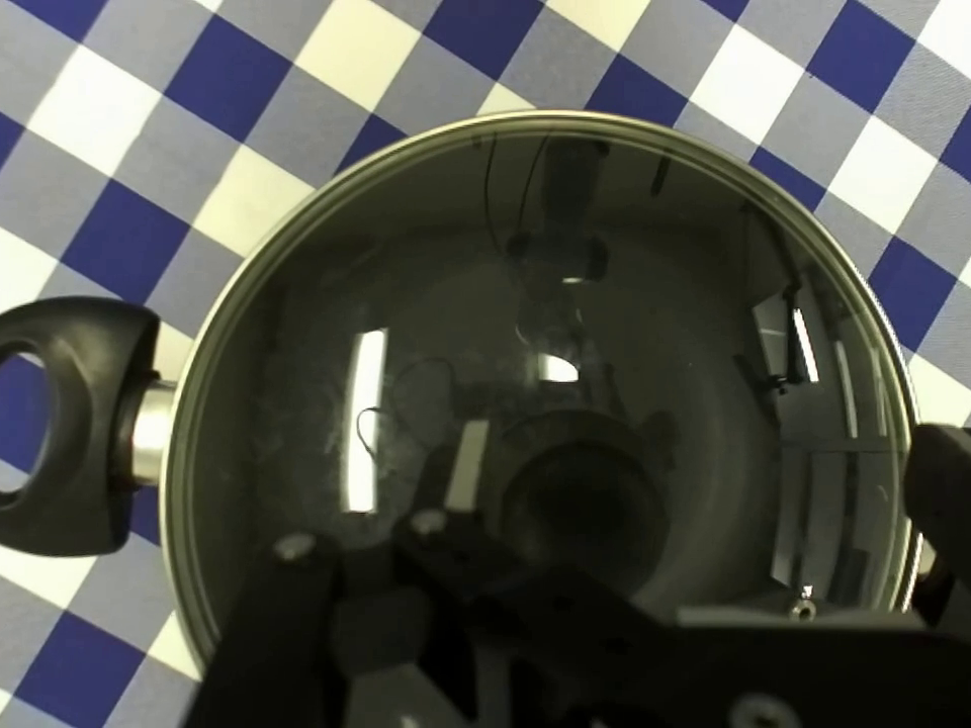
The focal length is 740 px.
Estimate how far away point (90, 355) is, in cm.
23.2
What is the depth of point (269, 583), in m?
0.102
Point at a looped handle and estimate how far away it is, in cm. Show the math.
Position in the image: (95, 436)
Endpoints: (14, 549), (80, 297)
Apparent size = √((80 - 14)² + (549 - 297)²) = 260 px
Actual size ≈ 8.0 cm
Distance = focal length × actual size / apparent size = 740 × 8.0 / 260 = 22.8 cm
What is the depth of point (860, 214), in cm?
36.2
